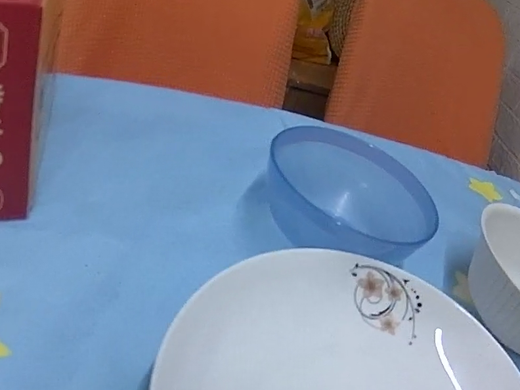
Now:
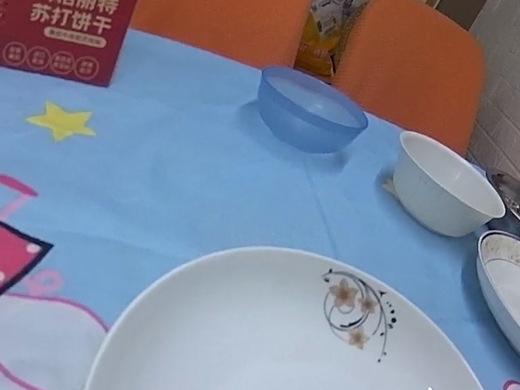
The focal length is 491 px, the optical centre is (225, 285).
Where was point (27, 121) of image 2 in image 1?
out of view
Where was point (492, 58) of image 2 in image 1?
[506, 21]
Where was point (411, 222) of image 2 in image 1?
hidden
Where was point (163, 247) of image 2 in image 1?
out of view
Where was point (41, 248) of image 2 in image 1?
out of view
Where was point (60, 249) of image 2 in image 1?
out of view
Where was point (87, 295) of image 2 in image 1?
out of view
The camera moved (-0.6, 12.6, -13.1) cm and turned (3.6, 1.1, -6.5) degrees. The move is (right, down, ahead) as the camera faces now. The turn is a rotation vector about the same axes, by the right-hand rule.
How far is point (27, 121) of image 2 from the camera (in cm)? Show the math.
In image 1: out of view, so can't triangulate
Depth by eye ≈ 28.8 cm
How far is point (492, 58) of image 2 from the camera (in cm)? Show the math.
In image 1: (506, 21)
Lens distortion: too large to triangulate
Depth by eye ≈ 112.3 cm
